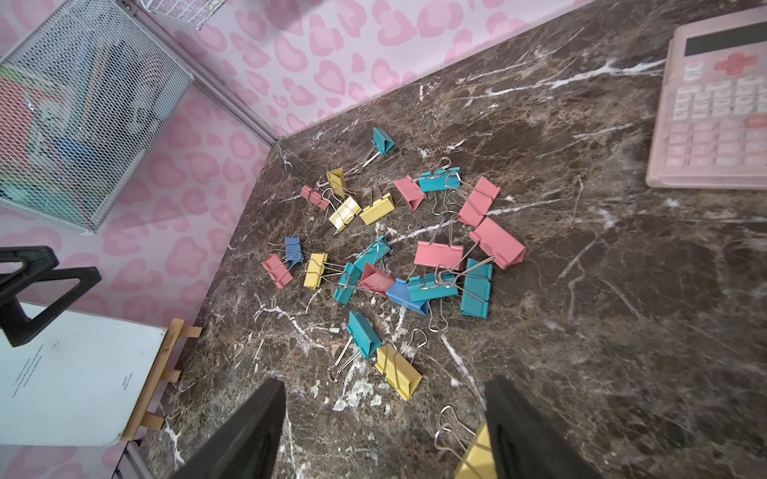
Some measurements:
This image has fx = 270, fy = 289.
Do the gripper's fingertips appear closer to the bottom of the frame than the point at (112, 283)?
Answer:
Yes
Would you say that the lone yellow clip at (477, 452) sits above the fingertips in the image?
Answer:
No
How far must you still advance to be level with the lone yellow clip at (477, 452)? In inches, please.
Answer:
~2.2 in
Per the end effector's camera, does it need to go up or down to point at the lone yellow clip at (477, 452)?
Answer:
Down
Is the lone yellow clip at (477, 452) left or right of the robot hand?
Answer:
Right
